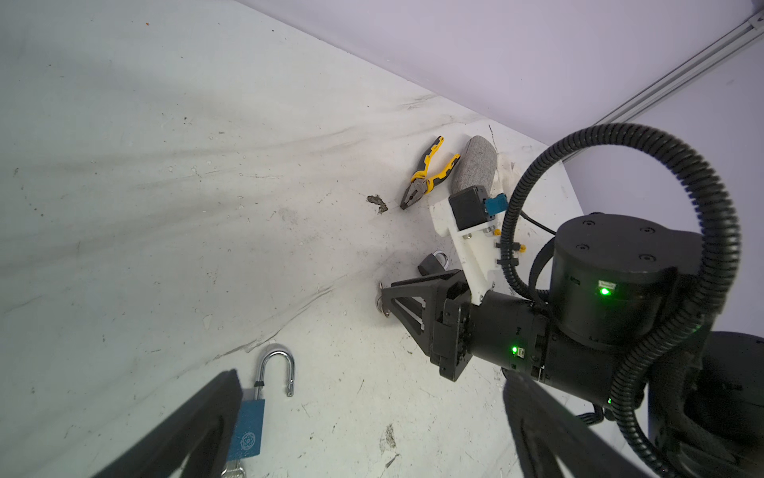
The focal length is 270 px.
Pulled directly away from the camera, would the blue padlock at pixel (248, 430) lead the way ahead of the black padlock at pixel (430, 263)?
no
Say someone nudges the blue padlock at pixel (248, 430) straight away from the middle of the picture. Would it slide left or right?
left
Under the rule 'ignore the black padlock at pixel (430, 263) unless it is the farther of it and the blue padlock at pixel (248, 430) from the lens', is the black padlock at pixel (430, 263) ignored?
no
If this photo were mirrored left-to-right, would the blue padlock at pixel (248, 430) appear on the left or right of the black padlock at pixel (430, 263)?
right
